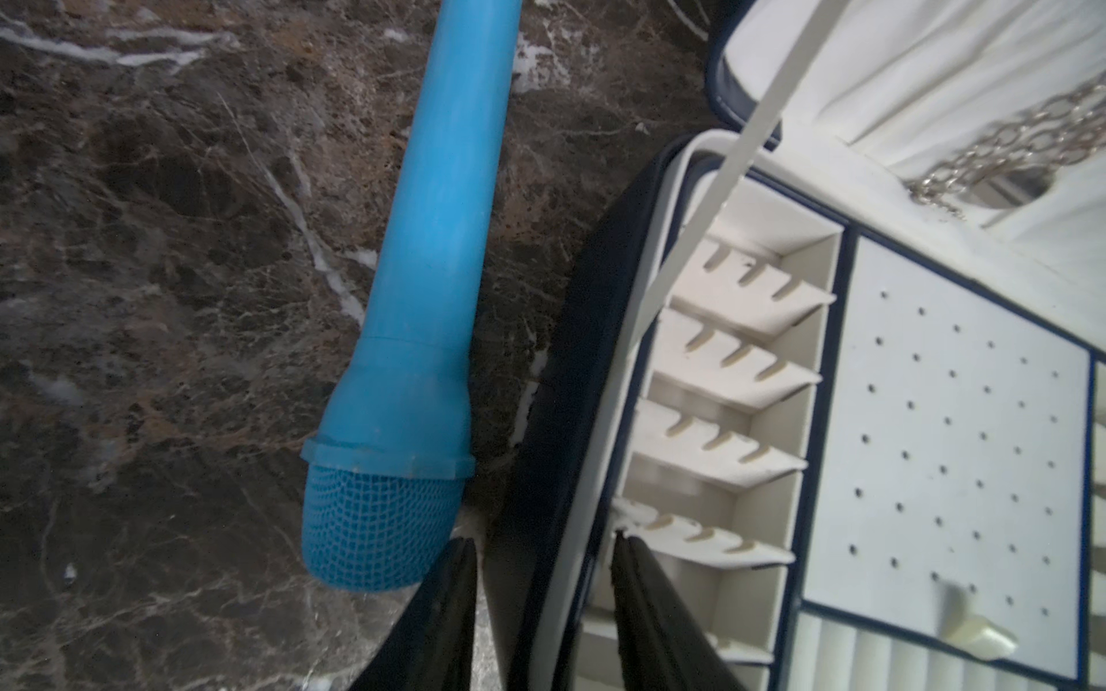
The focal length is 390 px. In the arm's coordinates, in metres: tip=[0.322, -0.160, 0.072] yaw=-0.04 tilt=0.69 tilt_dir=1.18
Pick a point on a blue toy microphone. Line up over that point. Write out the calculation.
Blue toy microphone: pixel (386, 452)
Where the gripper would land: (543, 554)
Gap right in the image ≈ -0.040 m
Gap up in the image ≈ 0.023 m
Image right, in the arm's axes = (cos(yaw), sin(yaw)) = (cos(-0.04), sin(-0.04)) = (0.999, -0.040)
Image up, in the arm's axes = (-sin(yaw), cos(yaw)) = (0.040, 0.999)
Move = gap right * image right + gap up * image up = -0.040 * (0.999, -0.040) + 0.023 * (0.040, 0.999) = (-0.039, 0.025) m
Goal = tip + move = (0.322, -0.160) + (-0.039, 0.025) = (0.283, -0.135) m
Length of the move = sqrt((-0.039)^2 + 0.025^2) = 0.046 m
Already lined up (within 0.02 m)? 0.046 >= 0.02, so no
